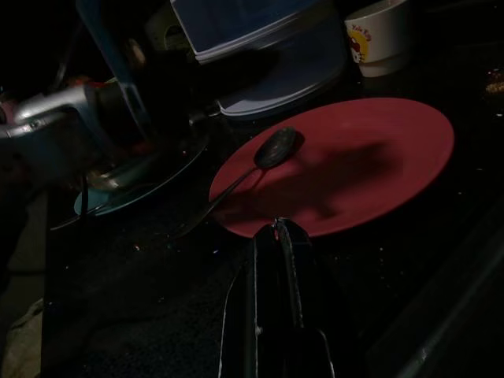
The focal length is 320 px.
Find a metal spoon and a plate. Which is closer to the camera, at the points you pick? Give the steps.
Metal spoon: at (276, 150), depth ≈ 35.2 cm
Plate: at (370, 153), depth ≈ 29.2 cm
Depths: 29.2 < 35.2
Closer to the camera: plate
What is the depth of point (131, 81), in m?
0.21
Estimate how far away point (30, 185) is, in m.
0.22
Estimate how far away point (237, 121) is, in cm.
53.5
